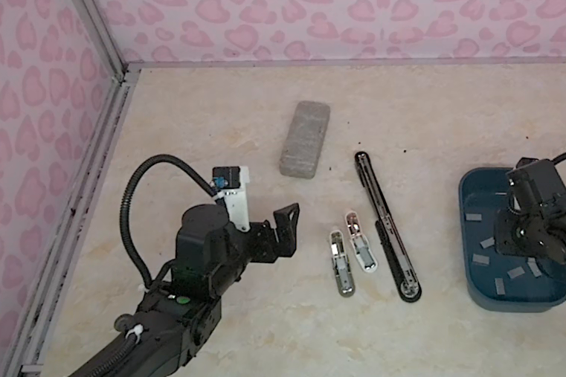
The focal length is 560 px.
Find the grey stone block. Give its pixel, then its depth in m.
(301, 150), 1.050 m
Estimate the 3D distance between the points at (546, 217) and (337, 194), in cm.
42.1
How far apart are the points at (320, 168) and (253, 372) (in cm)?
37.2
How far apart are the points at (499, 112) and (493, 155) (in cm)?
11.1
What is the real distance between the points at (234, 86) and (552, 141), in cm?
67.3
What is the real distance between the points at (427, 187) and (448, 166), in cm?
6.5
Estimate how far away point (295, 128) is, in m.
1.087
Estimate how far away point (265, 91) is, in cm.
119.0
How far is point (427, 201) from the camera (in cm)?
101.7
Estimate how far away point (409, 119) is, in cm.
113.6
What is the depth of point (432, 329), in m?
0.865
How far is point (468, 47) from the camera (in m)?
1.249
